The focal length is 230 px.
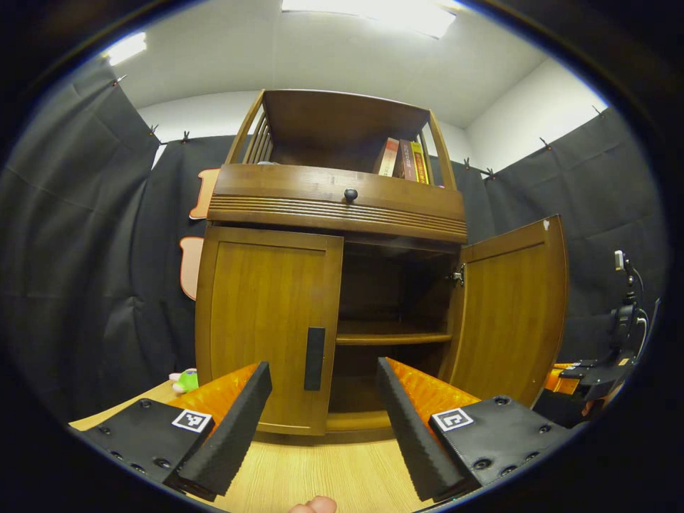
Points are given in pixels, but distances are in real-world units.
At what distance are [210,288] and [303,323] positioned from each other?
19.4cm

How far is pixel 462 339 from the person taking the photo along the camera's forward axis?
0.402 meters

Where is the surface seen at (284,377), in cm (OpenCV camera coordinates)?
(-10.5, 26.6, 37.1)

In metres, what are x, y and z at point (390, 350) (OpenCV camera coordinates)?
(0.187, 0.396, 0.776)

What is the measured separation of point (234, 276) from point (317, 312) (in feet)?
0.570

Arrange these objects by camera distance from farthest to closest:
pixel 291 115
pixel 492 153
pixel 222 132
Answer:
pixel 492 153, pixel 222 132, pixel 291 115

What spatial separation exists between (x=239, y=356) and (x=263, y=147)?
79.7 cm

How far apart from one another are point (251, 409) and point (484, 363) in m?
0.410

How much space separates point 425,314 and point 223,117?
213.2cm

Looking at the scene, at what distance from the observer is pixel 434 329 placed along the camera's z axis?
52.4 centimetres

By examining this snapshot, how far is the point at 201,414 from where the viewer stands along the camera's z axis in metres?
0.061

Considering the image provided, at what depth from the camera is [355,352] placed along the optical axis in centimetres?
76.3

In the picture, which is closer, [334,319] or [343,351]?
[334,319]

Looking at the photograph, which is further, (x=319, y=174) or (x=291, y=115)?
(x=291, y=115)

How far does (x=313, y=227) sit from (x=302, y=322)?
201 mm

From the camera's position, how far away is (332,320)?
40.1cm

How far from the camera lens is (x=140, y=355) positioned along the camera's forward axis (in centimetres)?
63.1

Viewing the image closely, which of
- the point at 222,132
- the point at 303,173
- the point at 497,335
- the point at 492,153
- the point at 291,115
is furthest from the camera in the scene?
the point at 492,153

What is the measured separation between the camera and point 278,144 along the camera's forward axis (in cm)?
85.8

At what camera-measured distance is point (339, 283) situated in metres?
0.417

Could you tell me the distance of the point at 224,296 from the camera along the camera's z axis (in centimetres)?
38.1

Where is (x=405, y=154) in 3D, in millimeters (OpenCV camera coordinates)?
(214, -374, 658)

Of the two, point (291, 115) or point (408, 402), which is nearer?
point (408, 402)
